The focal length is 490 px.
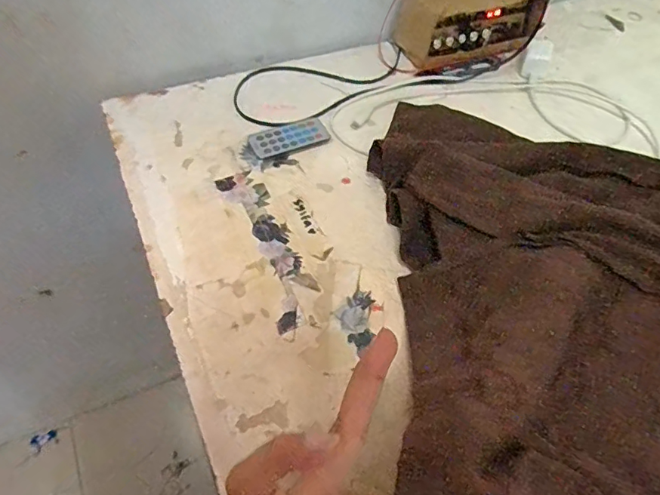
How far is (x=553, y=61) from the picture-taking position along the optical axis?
2.000ft

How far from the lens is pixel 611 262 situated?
409mm

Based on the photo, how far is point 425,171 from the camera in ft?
1.440

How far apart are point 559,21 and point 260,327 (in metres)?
0.599

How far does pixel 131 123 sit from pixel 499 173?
0.382 m

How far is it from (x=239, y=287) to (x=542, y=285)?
25.4 cm

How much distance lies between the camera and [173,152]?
51.2 centimetres

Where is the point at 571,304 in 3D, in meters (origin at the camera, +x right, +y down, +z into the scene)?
(0.195, 0.046, 0.395)

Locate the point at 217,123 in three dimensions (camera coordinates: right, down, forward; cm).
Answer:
(-12.3, -13.5, 53.2)

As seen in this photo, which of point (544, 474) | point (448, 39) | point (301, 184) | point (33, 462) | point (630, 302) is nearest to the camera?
point (544, 474)

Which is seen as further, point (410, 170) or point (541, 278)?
point (410, 170)

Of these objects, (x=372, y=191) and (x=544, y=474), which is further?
(x=372, y=191)

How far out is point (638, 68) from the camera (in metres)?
0.627

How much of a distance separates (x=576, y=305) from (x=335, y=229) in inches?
8.54

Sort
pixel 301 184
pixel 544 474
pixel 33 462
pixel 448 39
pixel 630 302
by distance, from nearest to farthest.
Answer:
pixel 544 474 → pixel 630 302 → pixel 301 184 → pixel 448 39 → pixel 33 462

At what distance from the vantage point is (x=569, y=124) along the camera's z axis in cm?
55.3

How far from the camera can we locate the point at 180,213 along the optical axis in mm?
468

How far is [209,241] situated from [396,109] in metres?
0.269

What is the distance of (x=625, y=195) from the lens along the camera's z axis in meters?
0.440

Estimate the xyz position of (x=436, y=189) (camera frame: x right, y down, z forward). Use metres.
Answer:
(0.093, -0.051, 0.429)

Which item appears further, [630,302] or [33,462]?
[33,462]

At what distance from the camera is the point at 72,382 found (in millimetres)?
1027

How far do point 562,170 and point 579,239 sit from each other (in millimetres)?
77
